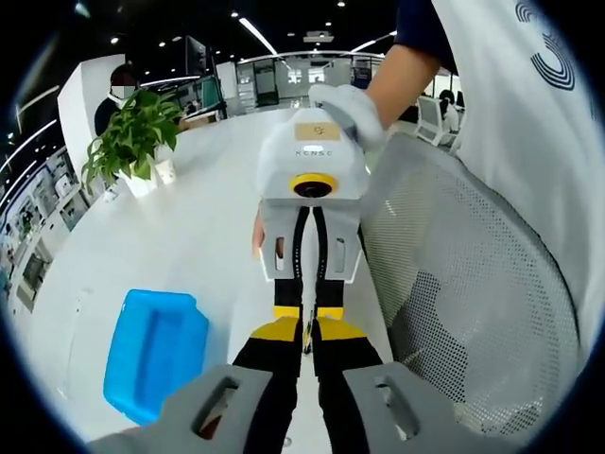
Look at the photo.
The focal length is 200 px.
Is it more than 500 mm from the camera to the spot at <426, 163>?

No.

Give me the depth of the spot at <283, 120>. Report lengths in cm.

From the lens, the spot at <283, 120> is about 103.8 cm away.

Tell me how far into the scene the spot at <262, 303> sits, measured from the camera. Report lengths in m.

The camera is separated from the spot at <262, 303> by 0.231 m.

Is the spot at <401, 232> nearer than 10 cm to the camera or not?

No.

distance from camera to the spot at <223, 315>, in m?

From the lens, the spot at <223, 315> is about 0.217 m away.

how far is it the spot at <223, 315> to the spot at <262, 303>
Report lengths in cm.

The spot at <223, 315> and the spot at <262, 303> are 5.3 cm apart.

